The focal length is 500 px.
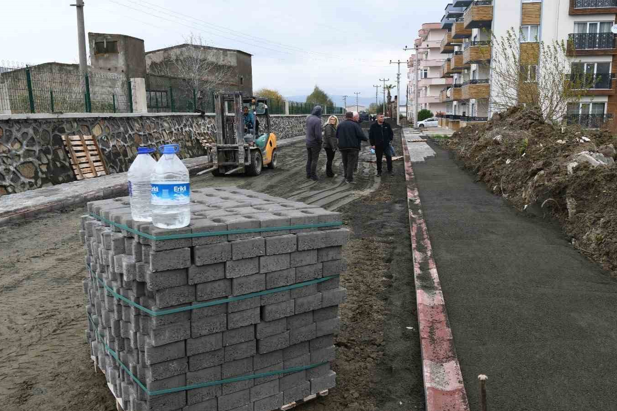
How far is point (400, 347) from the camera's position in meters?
4.39

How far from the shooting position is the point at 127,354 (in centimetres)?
329

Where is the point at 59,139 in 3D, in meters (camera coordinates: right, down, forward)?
(-6.80, -1.82, 13.90)

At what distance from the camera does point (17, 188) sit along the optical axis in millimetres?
12151

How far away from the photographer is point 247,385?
3.29 m

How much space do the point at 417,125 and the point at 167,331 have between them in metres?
57.1

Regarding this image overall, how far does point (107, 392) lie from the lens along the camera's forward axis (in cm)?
378

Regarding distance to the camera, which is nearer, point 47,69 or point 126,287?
point 126,287

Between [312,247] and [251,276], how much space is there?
48 cm

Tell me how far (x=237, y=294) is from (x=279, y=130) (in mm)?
33585

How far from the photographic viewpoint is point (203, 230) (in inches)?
117

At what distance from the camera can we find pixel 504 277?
5.76m

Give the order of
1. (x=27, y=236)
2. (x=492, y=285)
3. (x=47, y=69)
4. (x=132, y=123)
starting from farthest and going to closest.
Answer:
(x=47, y=69), (x=132, y=123), (x=27, y=236), (x=492, y=285)

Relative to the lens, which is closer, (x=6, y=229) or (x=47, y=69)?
(x=6, y=229)

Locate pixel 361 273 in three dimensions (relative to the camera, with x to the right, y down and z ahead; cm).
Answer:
(67, 86, 636)

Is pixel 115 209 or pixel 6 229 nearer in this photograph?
pixel 115 209

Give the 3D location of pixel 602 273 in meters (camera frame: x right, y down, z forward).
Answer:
(3.48, 0.81, 5.84)

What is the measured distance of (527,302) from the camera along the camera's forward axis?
5.00 m

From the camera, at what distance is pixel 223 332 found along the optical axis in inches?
124

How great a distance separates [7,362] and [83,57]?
1993 centimetres

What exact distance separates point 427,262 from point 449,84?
6625 cm

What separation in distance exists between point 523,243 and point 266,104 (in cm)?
1117

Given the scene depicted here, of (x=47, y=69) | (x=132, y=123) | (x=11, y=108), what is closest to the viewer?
(x=11, y=108)
